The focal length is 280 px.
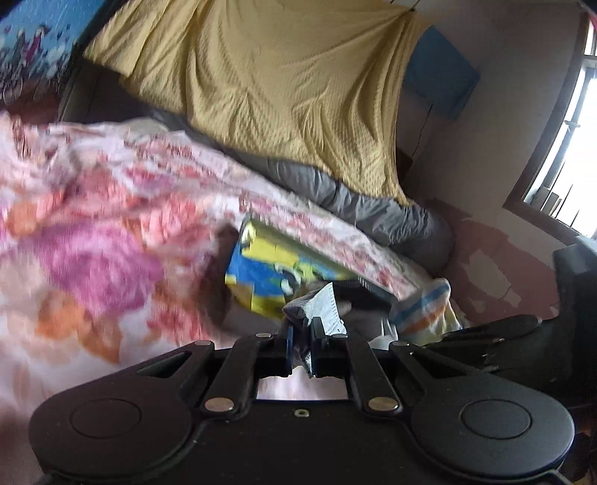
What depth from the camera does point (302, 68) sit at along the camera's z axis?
1.197 meters

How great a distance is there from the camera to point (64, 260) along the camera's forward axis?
0.168 m

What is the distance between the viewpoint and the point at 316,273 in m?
0.520

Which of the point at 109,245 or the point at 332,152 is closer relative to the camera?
the point at 109,245

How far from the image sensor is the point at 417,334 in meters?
0.346

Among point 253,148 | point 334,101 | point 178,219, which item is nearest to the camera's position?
point 178,219

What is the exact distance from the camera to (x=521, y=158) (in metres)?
1.110

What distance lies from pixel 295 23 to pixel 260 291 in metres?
1.500

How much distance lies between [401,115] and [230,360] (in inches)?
81.32

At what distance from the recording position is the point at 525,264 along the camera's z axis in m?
0.948

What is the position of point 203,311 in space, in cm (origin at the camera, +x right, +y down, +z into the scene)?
(-9.5, 5.3, 25.8)

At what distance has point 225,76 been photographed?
3.014 feet

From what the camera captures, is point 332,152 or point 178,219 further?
point 332,152

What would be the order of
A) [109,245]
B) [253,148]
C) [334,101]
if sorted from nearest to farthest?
[109,245] → [253,148] → [334,101]

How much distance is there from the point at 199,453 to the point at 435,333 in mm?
369

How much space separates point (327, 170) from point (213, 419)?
1.114 meters

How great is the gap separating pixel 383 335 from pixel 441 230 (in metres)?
1.227

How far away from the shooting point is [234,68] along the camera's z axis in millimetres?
950

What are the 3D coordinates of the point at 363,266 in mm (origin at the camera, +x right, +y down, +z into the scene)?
(175, 24, 784)

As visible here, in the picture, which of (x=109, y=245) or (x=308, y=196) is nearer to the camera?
(x=109, y=245)

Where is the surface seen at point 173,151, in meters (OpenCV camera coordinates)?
(-0.335, -0.279, 0.640)

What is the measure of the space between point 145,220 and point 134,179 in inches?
5.84

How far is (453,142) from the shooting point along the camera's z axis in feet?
5.375
